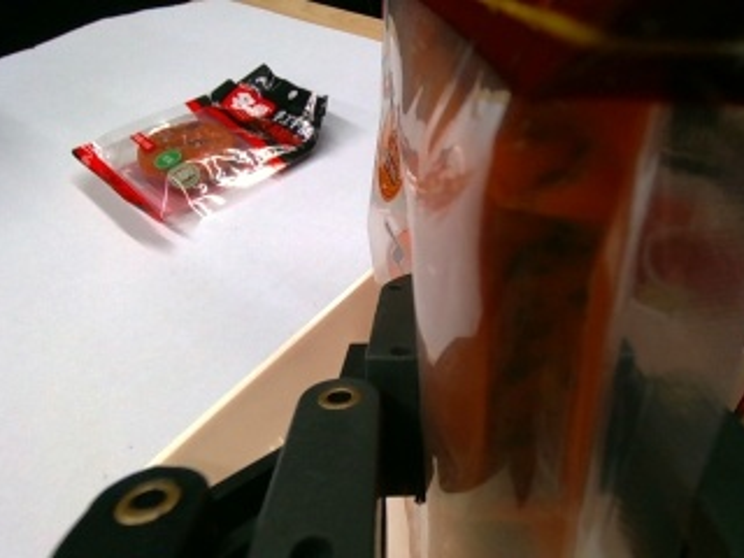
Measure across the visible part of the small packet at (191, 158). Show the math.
Actual size ≈ 14.5 cm
Edge pixels: (117, 191), (326, 99)
Apparent size = √((326 - 117)² + (191 - 99)²) = 228 px
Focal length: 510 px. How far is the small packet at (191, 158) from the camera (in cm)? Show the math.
Depth = focal length · actual size / apparent size = 510 · 14.5 / 228 = 32.4 cm
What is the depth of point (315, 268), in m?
0.275
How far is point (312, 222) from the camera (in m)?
0.302
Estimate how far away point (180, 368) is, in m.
0.238
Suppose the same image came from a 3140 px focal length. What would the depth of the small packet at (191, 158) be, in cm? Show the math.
Depth = focal length · actual size / apparent size = 3140 · 14.5 / 228 = 199.7 cm
